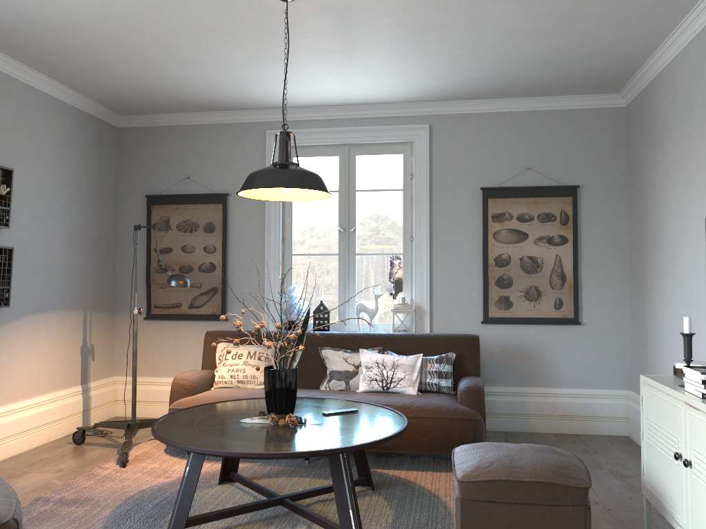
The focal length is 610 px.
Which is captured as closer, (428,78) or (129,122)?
(428,78)

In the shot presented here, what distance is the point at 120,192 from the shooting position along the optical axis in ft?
18.5

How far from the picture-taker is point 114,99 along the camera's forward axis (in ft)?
16.8

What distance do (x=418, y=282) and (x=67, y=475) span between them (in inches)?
116

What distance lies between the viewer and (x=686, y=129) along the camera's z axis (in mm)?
3737

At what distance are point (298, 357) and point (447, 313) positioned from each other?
2.25m

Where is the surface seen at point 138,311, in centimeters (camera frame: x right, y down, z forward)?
(-156, 37, 445)

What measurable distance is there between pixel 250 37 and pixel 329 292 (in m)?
2.31

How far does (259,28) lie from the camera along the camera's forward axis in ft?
12.1

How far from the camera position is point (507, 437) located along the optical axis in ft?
15.7

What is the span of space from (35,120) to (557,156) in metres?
4.08

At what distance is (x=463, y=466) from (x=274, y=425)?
972 mm

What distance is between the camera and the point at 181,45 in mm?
3962

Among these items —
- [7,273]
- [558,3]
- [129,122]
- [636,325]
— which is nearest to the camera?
[558,3]

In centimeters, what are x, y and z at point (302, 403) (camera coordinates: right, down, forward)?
(-30, 85, 363)

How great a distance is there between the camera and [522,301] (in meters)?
5.02

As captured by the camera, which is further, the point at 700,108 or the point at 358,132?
the point at 358,132

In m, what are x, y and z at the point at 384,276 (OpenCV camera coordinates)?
(0.27, 0.14, 5.28)

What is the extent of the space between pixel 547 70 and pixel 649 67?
68 centimetres

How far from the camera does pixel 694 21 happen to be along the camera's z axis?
3.50 metres

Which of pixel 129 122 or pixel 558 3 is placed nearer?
pixel 558 3

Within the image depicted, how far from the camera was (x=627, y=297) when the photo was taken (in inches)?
194

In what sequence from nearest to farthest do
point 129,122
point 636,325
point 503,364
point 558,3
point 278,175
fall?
point 278,175, point 558,3, point 636,325, point 503,364, point 129,122
